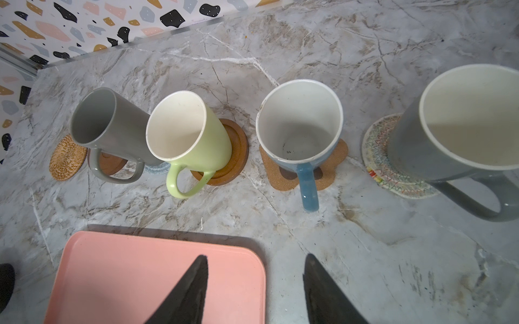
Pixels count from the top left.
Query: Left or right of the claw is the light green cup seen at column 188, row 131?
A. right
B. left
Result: B.
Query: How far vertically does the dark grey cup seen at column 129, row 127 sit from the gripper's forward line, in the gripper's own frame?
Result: up 1.3 cm
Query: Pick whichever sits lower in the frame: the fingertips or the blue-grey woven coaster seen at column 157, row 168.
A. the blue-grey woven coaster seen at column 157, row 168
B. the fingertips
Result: B.
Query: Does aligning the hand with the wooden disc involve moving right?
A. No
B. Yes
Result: A.
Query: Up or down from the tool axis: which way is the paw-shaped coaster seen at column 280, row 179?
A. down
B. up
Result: A.
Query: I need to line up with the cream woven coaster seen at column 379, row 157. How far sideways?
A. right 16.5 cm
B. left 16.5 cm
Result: A.
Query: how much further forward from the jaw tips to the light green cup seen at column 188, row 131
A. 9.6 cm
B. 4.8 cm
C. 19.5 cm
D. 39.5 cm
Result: C.
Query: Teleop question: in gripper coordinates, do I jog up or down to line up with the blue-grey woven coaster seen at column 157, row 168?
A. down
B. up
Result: A.
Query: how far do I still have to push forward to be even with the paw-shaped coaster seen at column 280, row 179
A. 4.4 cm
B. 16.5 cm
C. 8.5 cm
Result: B.
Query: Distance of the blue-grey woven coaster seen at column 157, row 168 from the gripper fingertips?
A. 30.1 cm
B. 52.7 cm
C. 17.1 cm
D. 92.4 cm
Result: A.
